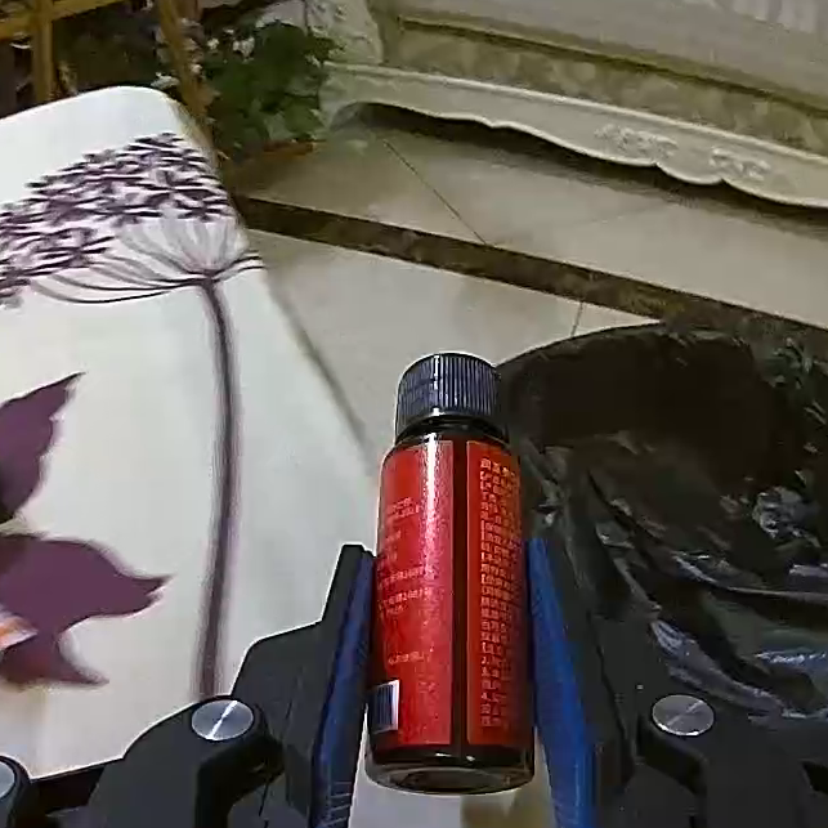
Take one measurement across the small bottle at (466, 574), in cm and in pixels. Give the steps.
True span ≈ 2.1 cm
Endpoints: (374, 574), (526, 574)
Span in the image = 526 - 374 = 152 px
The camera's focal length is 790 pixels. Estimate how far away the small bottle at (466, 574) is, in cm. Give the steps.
Depth = focal length · true span / span in the image = 790 · 2.1 / 152 = 10.9 cm
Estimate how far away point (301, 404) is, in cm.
20.7
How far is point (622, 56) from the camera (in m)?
1.349
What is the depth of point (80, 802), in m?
0.068
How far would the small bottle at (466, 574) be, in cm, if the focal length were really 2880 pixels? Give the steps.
Depth = focal length · true span / span in the image = 2880 · 2.1 / 152 = 39.8 cm
